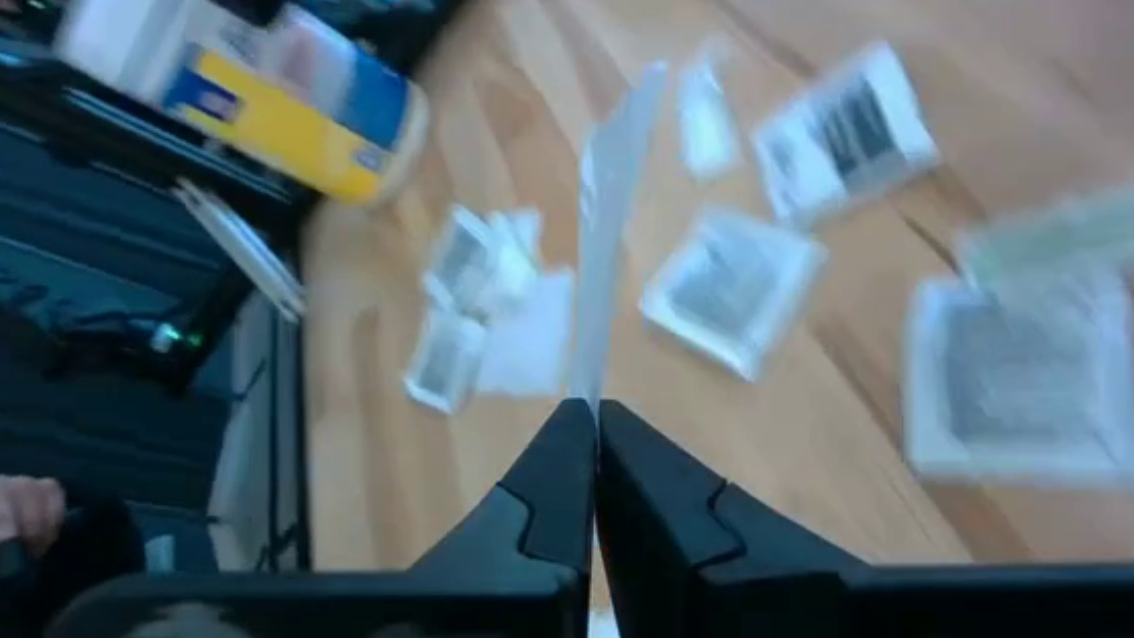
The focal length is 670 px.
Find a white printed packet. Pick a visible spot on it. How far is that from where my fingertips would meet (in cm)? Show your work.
Where the fingertips would meet: at (606, 435), depth: about 10.9 cm
White printed packet: at (1022, 400), depth: about 16.9 cm
Ahead = object depth - fingertip depth = 16.9 - 10.9 = 6.0 cm
Right of the fingertips: about 11.3 cm
Down from the fingertips: about 0.2 cm
Straight-line distance = sqrt(ahead^2 + right^2 + down^2) = sqrt(6.0^2 + 11.3^2 + 0.2^2) = 12.8 cm
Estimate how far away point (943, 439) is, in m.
0.18
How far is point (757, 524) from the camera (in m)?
0.07
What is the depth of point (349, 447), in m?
0.42
